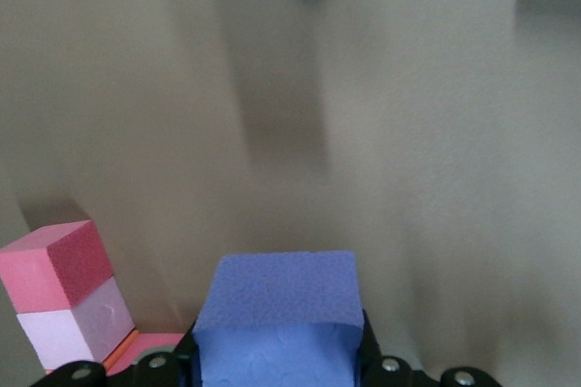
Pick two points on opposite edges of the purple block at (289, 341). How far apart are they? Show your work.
True span ≈ 5.1 cm
Edge pixels: (198, 343), (359, 341)
Apparent span = √((359 - 198)² + (343 - 341)²) = 161 px
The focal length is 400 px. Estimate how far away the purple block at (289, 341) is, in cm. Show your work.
Distance = focal length × true span / apparent span = 400 × 5.1 / 161 = 12.7 cm
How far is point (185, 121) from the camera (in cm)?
32.7
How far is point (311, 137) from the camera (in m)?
0.313
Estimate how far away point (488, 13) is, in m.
0.264
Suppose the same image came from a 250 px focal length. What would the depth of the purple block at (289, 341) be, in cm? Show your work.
Distance = focal length × true span / apparent span = 250 × 5.1 / 161 = 7.9 cm
